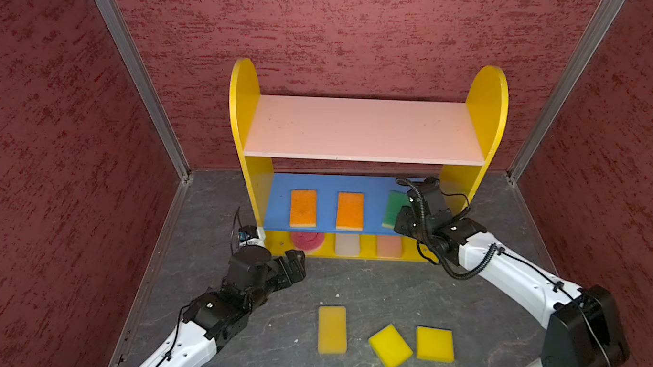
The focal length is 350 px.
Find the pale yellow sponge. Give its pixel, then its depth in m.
(332, 322), 0.879 m
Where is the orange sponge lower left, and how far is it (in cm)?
(349, 205), 93.7 cm
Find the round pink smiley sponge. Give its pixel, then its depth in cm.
(308, 241), 99.8 cm
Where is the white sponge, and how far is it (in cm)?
(347, 245), 99.6 cm
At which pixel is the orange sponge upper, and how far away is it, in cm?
(303, 203), 93.9 cm
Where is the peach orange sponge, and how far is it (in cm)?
(387, 246), 100.1 cm
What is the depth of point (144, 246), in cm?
102.5
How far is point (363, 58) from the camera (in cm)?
93.7
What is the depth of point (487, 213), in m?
1.137
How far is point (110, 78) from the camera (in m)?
0.874
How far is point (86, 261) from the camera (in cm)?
78.5
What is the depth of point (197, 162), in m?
1.255
